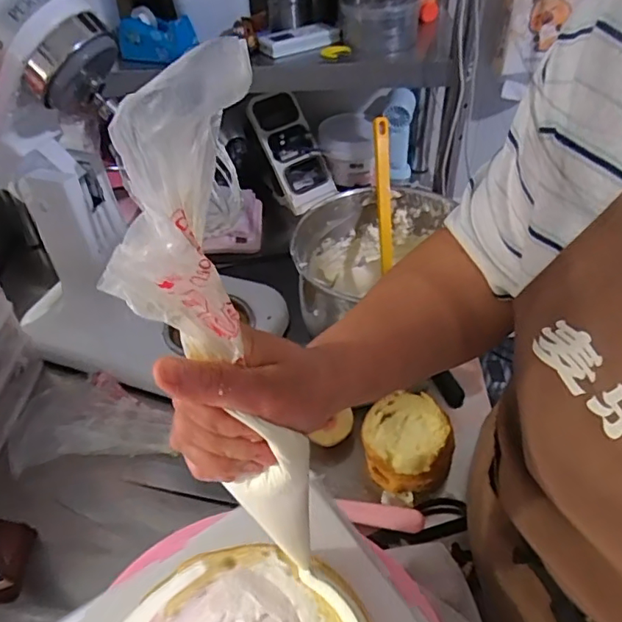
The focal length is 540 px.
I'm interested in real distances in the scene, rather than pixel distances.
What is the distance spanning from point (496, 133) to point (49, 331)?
2.906 feet

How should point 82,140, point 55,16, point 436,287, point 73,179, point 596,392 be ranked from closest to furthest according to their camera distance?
point 596,392
point 436,287
point 55,16
point 73,179
point 82,140

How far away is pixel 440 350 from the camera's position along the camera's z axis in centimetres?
39.1

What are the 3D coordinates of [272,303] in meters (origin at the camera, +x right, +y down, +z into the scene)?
(-0.057, -0.011, 0.791)

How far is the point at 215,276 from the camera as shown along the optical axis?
0.23 m

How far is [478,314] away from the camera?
1.298 feet

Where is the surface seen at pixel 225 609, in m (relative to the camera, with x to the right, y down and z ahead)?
(-0.060, 0.209, 0.376)

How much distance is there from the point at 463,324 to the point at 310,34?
1.902ft

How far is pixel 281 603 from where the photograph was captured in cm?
37.8

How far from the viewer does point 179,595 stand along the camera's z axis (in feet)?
1.25

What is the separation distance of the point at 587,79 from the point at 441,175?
614 millimetres

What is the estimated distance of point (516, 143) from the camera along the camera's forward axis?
0.34 m

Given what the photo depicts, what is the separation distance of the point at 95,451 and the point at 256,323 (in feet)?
0.87

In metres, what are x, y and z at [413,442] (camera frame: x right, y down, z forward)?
(0.113, 0.145, 0.593)

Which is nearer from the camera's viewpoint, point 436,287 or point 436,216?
point 436,287

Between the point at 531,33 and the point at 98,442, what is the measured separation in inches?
35.85

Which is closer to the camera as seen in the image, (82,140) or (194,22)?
(194,22)

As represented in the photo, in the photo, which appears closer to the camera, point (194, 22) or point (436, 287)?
point (436, 287)

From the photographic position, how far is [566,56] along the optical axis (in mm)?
278

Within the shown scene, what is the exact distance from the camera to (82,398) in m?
0.71

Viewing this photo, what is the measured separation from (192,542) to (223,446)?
208 mm

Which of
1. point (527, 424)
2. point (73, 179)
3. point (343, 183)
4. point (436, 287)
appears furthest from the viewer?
point (343, 183)

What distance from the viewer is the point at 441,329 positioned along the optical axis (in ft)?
1.26
